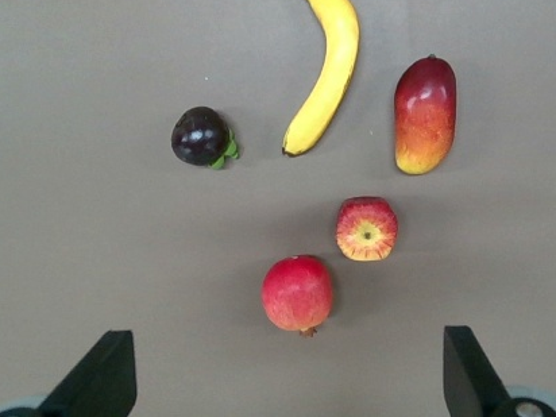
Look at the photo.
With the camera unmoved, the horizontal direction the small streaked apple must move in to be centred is left.
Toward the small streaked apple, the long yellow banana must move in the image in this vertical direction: down.
